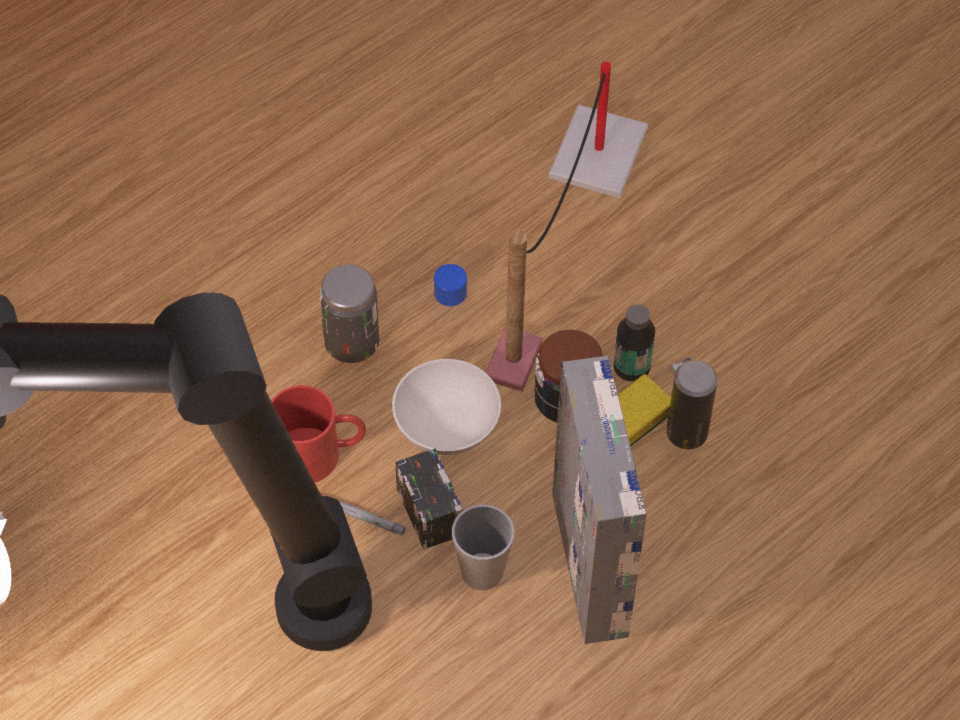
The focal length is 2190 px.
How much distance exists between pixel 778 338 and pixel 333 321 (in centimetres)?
58.4

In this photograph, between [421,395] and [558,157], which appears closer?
[421,395]

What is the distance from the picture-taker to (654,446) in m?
2.767

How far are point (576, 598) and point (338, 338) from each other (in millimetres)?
458

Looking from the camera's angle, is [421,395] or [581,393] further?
[421,395]

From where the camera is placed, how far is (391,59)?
311.4cm

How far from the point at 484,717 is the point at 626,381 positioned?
50.3cm

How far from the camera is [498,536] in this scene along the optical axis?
103.82 inches

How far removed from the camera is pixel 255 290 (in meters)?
2.894

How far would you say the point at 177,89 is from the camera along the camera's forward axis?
3.081m

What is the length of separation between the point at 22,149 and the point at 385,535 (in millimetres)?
793

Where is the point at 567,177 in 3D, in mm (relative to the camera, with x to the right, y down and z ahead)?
(119, -249, 2983)

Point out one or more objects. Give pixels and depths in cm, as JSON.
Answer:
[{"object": "jar", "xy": [349, 313], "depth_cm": 273.7}, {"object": "box", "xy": [597, 499], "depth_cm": 237.5}]

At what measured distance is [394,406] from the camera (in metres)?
2.741

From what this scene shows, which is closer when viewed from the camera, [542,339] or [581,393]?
[581,393]

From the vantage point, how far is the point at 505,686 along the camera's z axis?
8.481 feet

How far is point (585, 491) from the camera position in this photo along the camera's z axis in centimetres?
242.3

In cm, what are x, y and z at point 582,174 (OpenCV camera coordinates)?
(14.0, -25.3, 298.5)
